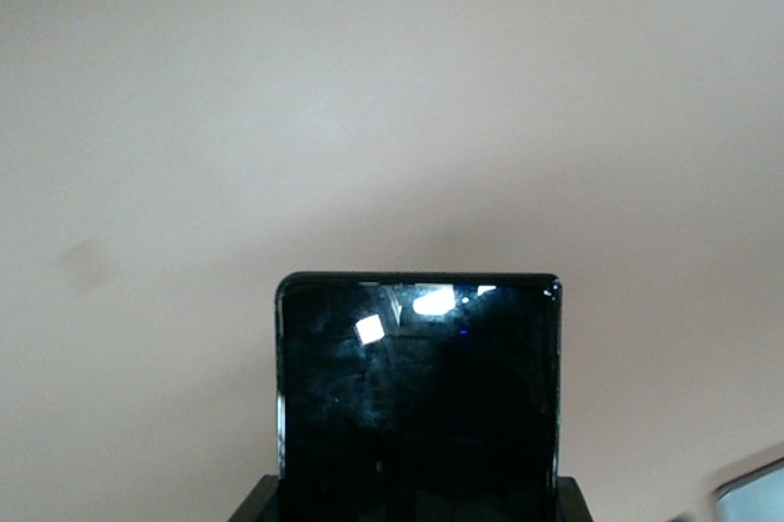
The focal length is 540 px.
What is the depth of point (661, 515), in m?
0.469
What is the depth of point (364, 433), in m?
0.138
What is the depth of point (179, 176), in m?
0.350
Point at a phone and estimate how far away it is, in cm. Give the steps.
Pixel: (417, 378)
Endpoints: (280, 447), (556, 447)
Size in the image = 556 - 280 = 276 px
Real size ≈ 7.1 cm
Depth = focal length * real size / size in the image = 540 * 7.1 / 276 = 13.9 cm
